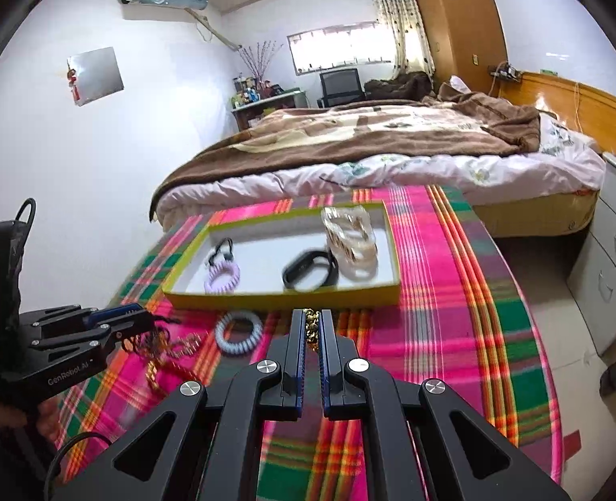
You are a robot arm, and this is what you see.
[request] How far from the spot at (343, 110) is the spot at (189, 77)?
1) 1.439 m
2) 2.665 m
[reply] 1) 1.439 m
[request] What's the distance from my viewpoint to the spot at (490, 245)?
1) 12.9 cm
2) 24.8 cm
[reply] 2) 24.8 cm
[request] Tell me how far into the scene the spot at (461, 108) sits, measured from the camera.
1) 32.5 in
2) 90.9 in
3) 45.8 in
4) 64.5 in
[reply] 3) 45.8 in
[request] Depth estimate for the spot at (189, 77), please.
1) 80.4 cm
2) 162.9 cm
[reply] 2) 162.9 cm
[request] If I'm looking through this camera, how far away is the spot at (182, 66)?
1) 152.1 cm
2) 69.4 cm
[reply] 1) 152.1 cm
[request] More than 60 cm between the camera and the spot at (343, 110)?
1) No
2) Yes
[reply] 2) Yes
